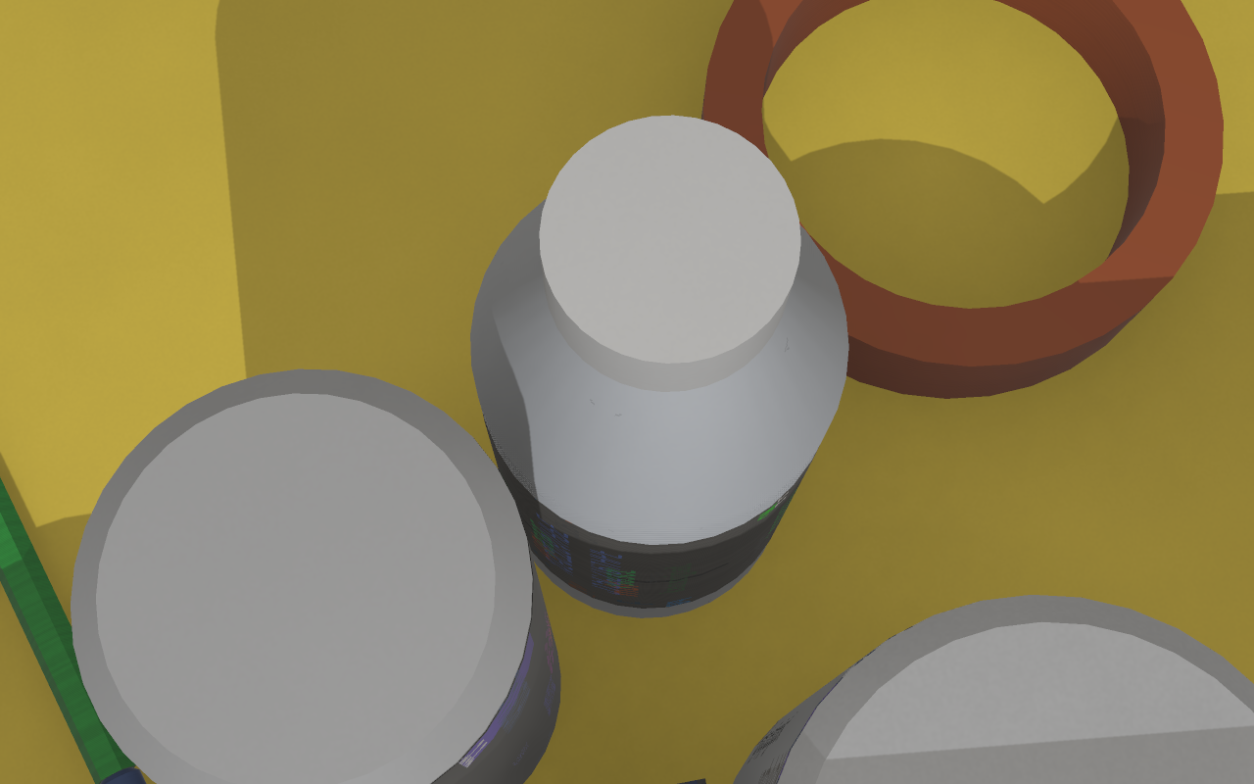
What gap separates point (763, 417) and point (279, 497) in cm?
6.3

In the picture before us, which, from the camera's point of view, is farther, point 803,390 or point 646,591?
point 646,591

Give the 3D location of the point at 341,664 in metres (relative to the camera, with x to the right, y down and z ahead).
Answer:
(-0.032, 0.030, 0.198)

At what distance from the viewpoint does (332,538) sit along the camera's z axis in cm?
20.2

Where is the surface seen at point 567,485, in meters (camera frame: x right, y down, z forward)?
(-0.008, 0.012, 0.236)

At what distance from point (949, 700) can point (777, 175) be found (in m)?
0.07

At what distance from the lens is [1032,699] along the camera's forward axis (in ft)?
0.73

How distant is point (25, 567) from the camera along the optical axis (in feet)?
1.07

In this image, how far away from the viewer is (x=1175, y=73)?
0.34 metres

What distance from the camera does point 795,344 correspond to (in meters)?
0.23

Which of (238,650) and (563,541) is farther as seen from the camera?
(563,541)

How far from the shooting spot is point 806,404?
9.22 inches

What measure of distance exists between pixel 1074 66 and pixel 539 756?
0.577ft

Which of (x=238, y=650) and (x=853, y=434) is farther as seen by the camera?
(x=853, y=434)

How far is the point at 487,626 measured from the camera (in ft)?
0.65

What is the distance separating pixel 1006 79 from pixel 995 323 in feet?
0.21

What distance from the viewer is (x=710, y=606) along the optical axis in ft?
1.10

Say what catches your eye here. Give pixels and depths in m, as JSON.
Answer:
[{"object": "bottle", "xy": [657, 365], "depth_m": 0.201}, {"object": "can", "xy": [314, 595], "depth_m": 0.200}]
